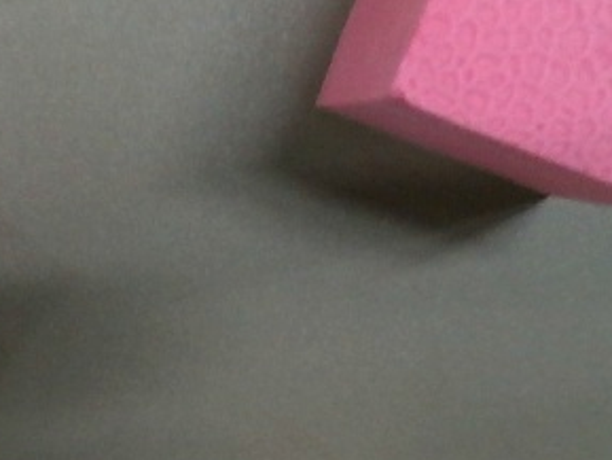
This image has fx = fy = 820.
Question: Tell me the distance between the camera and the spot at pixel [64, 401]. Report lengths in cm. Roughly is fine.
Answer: Seen from the camera, the spot at pixel [64, 401] lies at a depth of 19 cm.

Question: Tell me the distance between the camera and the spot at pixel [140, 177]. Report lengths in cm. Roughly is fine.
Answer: Seen from the camera, the spot at pixel [140, 177] lies at a depth of 18 cm.

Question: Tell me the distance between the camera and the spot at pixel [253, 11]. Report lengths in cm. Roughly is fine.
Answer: Seen from the camera, the spot at pixel [253, 11] lies at a depth of 18 cm.

